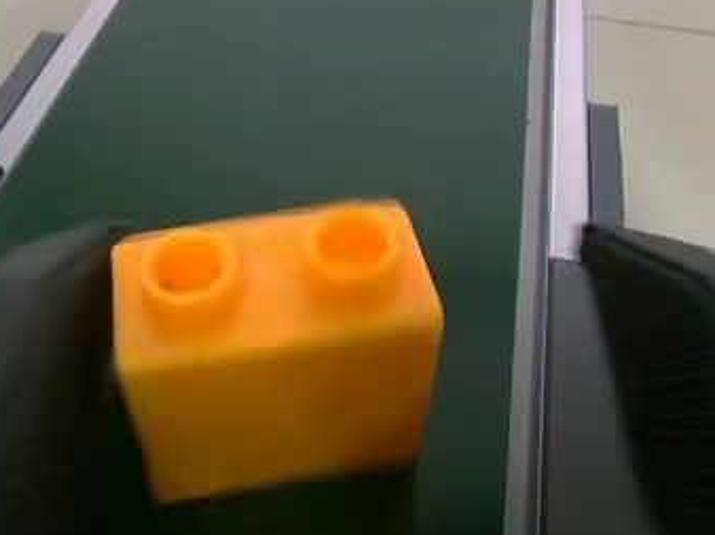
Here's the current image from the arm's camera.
(1) What distance is the spot at x=364, y=419 from the camera at? Reply in plain English.
Solution: The distance from the camera to the spot at x=364, y=419 comes out to 9.3 centimetres.
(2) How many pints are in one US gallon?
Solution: 8 pints
(3) What's the camera depth reading for the yellow-orange block near x=273, y=352? Reply in plain English.
Solution: The yellow-orange block near x=273, y=352 sits 8.3 centimetres from the camera.
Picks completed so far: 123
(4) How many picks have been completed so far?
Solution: 123 picks
(5) Which is nearer to us in this shot, the spot at x=216, y=11 or the spot at x=269, y=432? Reply in plain English.
Solution: Between the spot at x=269, y=432 and the spot at x=216, y=11, the nearer to the camera turns out to be the spot at x=269, y=432.
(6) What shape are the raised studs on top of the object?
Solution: Round, hollow cylinders
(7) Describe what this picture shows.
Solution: A yellow-orange toy brick with two studs sits over a dark green surface with light metal edging, with blurry dark gripper fingers on either side.
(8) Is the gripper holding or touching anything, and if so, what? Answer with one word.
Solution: Unclear
